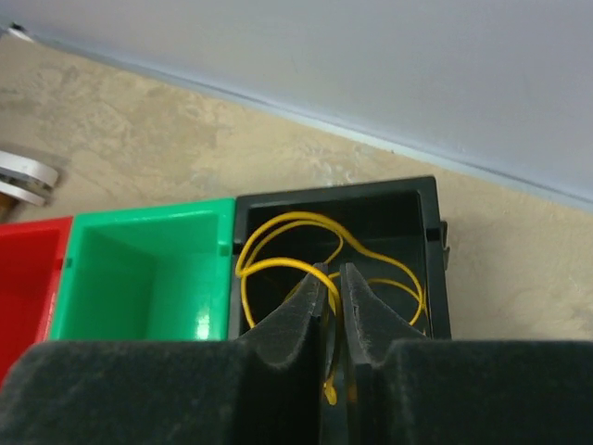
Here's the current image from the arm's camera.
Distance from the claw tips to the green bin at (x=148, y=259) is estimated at 22.7 cm.
